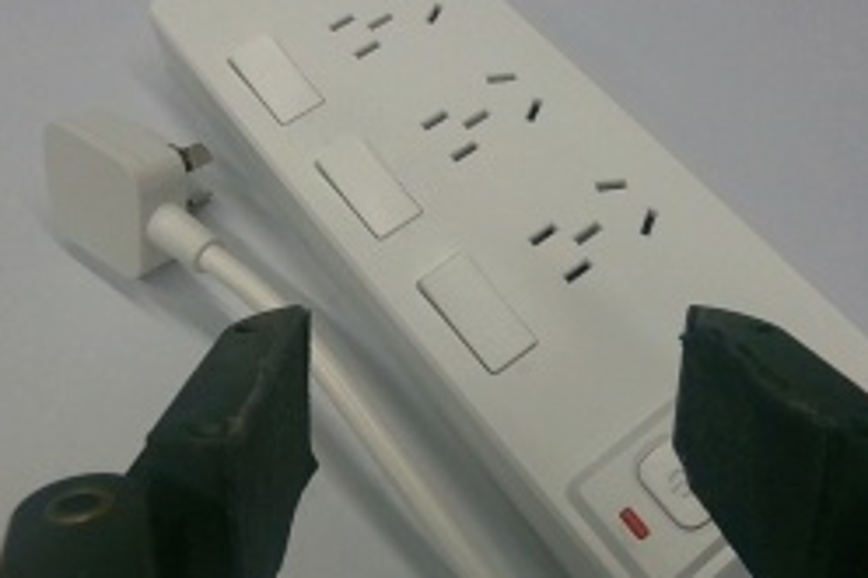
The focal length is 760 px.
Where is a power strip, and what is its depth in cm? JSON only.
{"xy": [526, 246], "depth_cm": 18.6}
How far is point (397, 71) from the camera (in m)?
0.21
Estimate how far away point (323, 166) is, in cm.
19.5
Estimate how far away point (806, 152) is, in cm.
22.8
